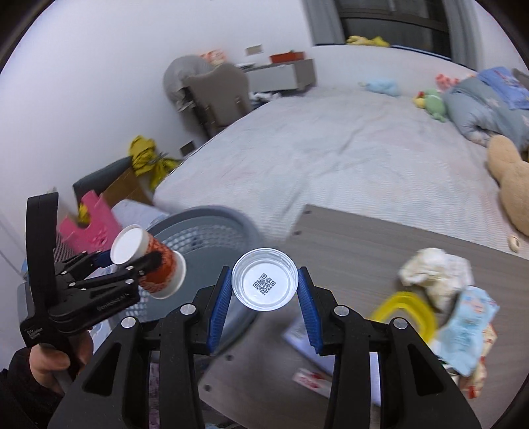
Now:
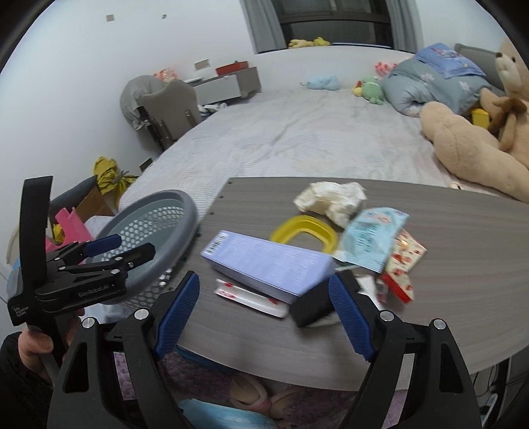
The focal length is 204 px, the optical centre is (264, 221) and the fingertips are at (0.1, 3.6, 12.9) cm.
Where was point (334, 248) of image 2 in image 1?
[430, 335]
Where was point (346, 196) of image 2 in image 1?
[452, 274]
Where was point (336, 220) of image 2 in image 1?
[438, 303]
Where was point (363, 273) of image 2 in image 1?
[452, 373]
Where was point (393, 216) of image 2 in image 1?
[487, 307]
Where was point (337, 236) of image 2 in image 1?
[433, 319]
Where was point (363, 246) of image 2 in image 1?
[460, 344]
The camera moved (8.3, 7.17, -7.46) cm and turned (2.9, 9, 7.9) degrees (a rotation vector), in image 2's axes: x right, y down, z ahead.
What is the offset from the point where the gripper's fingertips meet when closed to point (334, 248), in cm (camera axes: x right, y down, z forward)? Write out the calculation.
Match in image 1: (430, 335)
Lens distortion: too large to triangulate
Depth ≈ 22.3 cm
Right of the camera ≈ 8.0 cm
Down from the camera ≈ 3.1 cm
From the fingertips = (right, down, depth) - fingertips = (8.0, 3.1, 22.3) - (0.1, 3.6, 12.9) = (7.9, -0.5, 9.4) cm
Would the fingertips close on that exact spot? no
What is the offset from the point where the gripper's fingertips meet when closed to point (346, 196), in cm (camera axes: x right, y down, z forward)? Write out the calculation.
Match in image 1: (452, 274)
Lens distortion: too large to triangulate
Depth ≈ 24.9 cm
Right of the camera ≈ 10.6 cm
Down from the camera ≈ -3.2 cm
From the fingertips = (right, down, depth) - fingertips = (10.6, -3.2, 24.9) - (0.1, 3.6, 12.9) = (10.5, -6.8, 12.0) cm
Would the fingertips close on that exact spot? no
